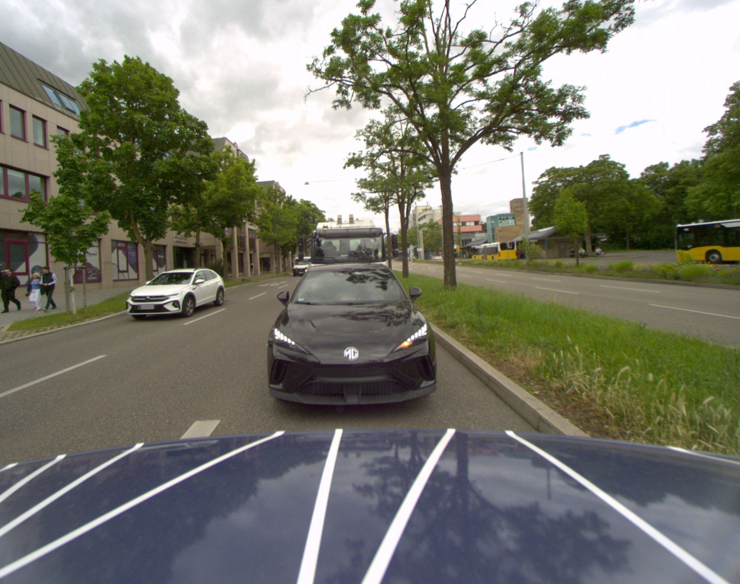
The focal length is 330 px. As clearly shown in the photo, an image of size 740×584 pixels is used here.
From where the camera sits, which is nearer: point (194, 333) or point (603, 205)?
point (194, 333)

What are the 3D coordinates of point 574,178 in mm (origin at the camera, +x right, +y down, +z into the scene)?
(25512, -14576, 43715)

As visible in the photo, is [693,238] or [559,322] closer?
[559,322]

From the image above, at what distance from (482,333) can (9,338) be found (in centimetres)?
1162

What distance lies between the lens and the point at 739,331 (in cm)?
739

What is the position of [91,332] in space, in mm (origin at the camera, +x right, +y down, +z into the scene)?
(-7724, 1112, 8580)

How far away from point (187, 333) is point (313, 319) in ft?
19.3

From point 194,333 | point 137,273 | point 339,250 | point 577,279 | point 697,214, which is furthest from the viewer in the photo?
point 697,214

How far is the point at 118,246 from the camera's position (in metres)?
22.6

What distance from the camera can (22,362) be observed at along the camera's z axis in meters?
5.75

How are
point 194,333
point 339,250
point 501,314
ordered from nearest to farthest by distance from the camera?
point 501,314, point 194,333, point 339,250

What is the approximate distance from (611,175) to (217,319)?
45300mm

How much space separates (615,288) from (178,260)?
114ft

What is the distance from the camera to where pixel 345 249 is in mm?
10515

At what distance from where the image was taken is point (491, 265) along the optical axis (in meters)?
38.1

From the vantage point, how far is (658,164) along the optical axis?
2286 inches

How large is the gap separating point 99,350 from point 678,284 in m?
21.5

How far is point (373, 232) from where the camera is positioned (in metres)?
9.53

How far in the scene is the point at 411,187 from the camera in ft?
54.8

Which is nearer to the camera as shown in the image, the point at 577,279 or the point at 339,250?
the point at 339,250

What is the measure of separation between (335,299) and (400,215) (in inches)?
635

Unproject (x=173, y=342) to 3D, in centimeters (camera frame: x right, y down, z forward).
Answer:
(-447, 112, 722)

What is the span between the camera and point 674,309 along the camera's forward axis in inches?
403
